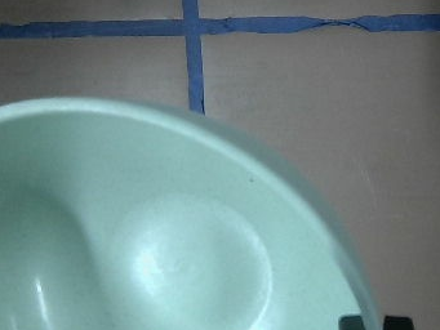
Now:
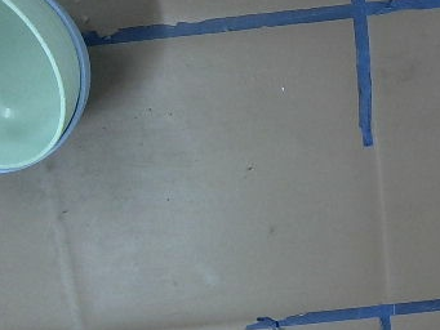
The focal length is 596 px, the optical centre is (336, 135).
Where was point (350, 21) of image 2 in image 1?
[181, 38]
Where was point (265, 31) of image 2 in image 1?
[90, 41]
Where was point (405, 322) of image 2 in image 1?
out of view
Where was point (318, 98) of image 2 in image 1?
hidden
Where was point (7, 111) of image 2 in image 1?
out of view
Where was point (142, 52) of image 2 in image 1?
out of view
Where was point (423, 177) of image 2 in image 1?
hidden
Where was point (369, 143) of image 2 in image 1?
hidden
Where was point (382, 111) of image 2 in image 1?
hidden
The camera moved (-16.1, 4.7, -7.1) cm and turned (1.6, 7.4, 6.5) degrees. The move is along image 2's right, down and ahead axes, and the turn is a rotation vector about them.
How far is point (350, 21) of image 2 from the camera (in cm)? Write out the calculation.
Match in image 1: (181, 38)
Lens distortion: small
With the camera's turn undone = (181, 38) rotated by (-1.6, -7.4, -6.5) degrees = (87, 74)
Disparity in x = 87 − 350 = -263 px
Pixels from centre = 87 − 336 = -249 px
Depth = (focal length × move right − pixels from centre × move ahead) / disparity = (596 × (-16.1) − (-249) × (-7.1)) / (-263) = (-9595.6 − 1767.9) / (-263) = -11363.5 / (-263) = 43.2 cm
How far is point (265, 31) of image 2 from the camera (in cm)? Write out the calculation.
Match in image 1: (90, 41)
Lens distortion: small
With the camera's turn undone = (90, 41) rotated by (-1.6, -7.4, -6.5) degrees = (-13, 87)
Disparity in x = -13 − 265 = -278 px
Pixels from centre = -13 − 336 = -349 px
Depth = (focal length × move right − pixels from centre × move ahead) / disparity = (596 × (-16.1) − (-349) × (-7.1)) / (-278) = (-9595.6 − 2477.9) / (-278) = -12073.5 / (-278) = 43.4 cm
